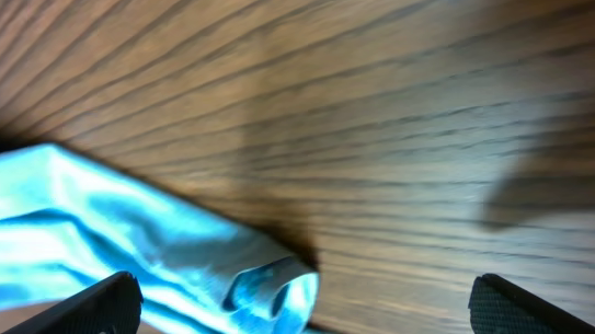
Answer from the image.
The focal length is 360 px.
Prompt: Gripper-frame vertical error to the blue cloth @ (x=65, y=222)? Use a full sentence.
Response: The up/down move of the end effector in its own frame that lines it up with the blue cloth @ (x=65, y=222) is 4.5 centimeters down.

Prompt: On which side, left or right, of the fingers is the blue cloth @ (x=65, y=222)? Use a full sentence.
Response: In the photo, the blue cloth @ (x=65, y=222) is found to the left of the gripper.

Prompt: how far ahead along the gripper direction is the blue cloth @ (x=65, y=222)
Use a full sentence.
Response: Only counting the approach direction, the blue cloth @ (x=65, y=222) is forward of the fingertip plane by 9.7 centimeters.

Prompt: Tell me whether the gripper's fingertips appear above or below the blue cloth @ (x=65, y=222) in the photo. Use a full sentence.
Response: The gripper's fingertips appear below the blue cloth @ (x=65, y=222) in the photo.

